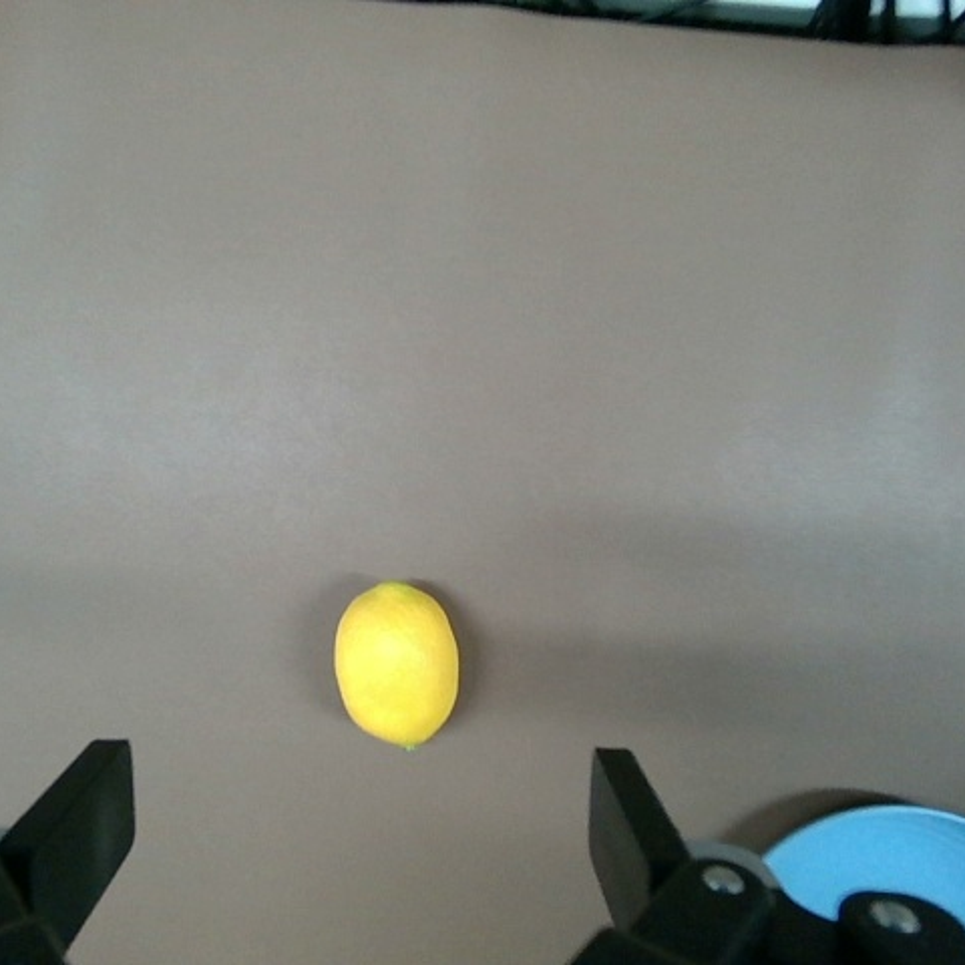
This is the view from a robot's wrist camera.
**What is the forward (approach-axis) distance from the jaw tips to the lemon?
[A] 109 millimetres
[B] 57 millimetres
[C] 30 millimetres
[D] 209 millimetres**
D

